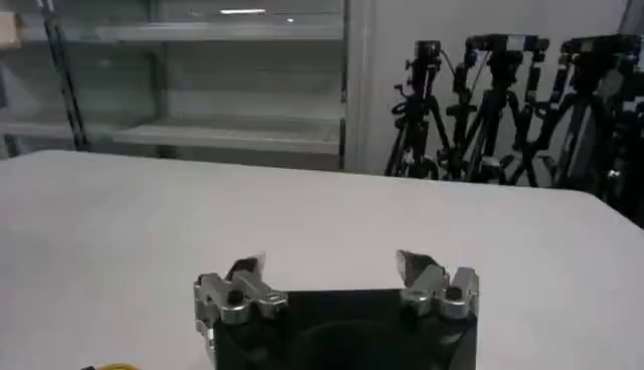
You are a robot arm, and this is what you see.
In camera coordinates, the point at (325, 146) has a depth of 1.108 metres.
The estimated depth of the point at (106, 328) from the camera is 0.290 metres.
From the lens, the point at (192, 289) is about 0.340 metres away.
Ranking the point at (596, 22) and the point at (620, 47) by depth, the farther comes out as the point at (596, 22).
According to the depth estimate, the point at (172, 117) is 1.554 metres from the camera.
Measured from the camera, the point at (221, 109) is 1.535 metres away.
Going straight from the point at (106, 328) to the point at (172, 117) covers 1.446 metres.
